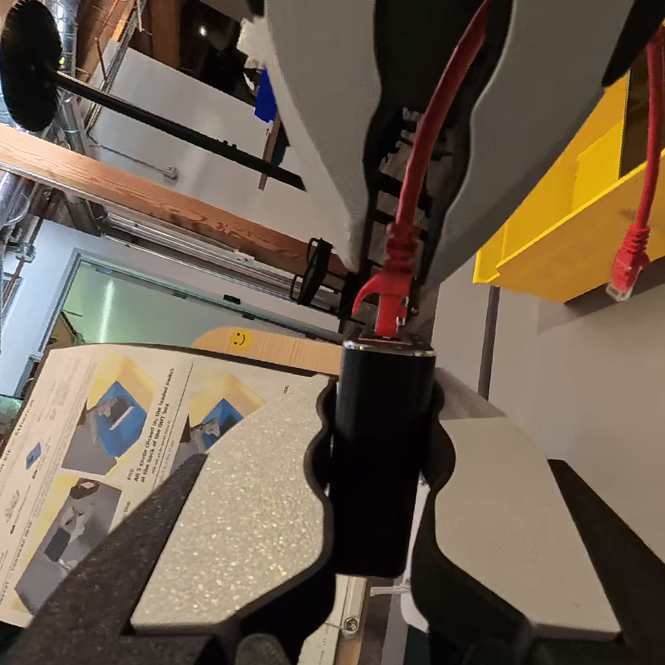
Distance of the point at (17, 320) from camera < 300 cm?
no
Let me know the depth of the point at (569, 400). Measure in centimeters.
38.7 cm
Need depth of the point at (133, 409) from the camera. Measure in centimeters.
47.4 cm
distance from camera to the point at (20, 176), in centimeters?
316.7 cm
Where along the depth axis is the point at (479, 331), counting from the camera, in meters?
0.593 m
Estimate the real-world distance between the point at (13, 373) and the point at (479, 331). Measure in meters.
4.052 m
